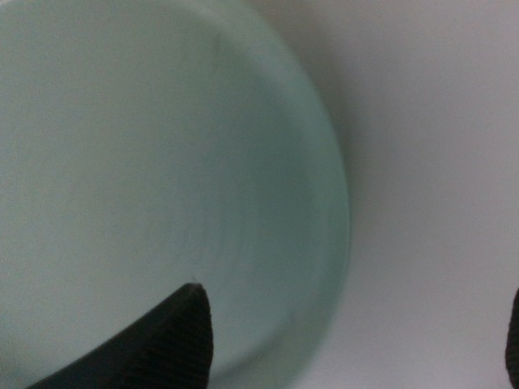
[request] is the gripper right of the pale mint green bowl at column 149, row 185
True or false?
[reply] True
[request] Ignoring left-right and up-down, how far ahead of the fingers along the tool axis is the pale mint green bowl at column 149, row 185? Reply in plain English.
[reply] For the fingertips to be even with the pale mint green bowl at column 149, row 185, the arm must advance 78 mm.
